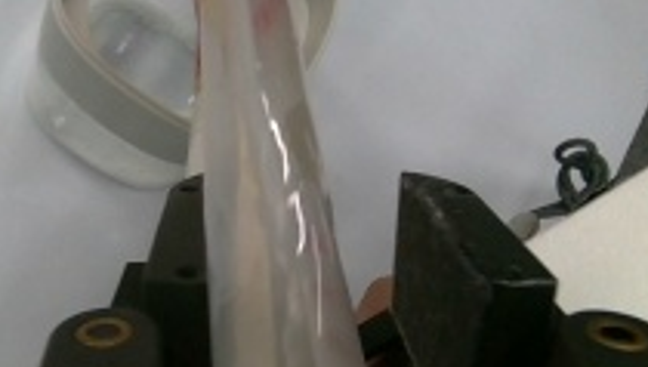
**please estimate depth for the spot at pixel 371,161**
32.5 cm

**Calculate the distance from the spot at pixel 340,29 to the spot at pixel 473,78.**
7.9 cm

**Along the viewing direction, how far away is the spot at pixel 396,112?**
33.5 cm

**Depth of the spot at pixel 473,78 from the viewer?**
36.1 cm

